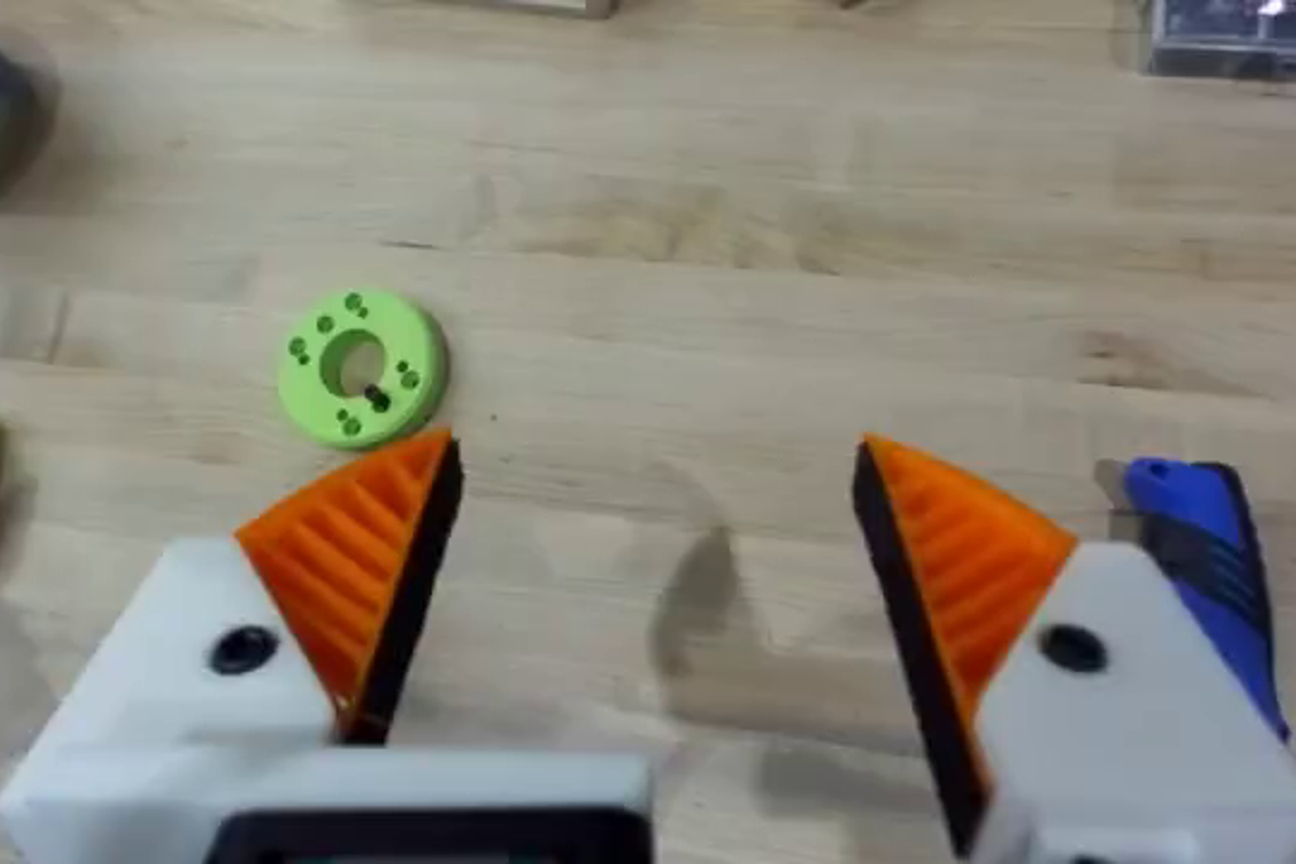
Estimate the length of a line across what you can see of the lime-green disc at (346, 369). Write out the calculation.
Actual span: about 9.1 cm
Opposite edges: (279, 369), (447, 369)
Span in the image = 447 - 279 = 168 px
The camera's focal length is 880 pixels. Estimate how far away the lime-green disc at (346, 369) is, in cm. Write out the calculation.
Distance = focal length * actual span / span in the image = 880 * 9.1 / 168 = 47.7 cm
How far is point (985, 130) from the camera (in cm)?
45.1
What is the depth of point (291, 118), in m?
0.528
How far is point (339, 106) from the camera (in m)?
0.524
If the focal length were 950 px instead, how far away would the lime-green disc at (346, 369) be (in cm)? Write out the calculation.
Distance = focal length * actual span / span in the image = 950 * 9.1 / 168 = 51.5 cm
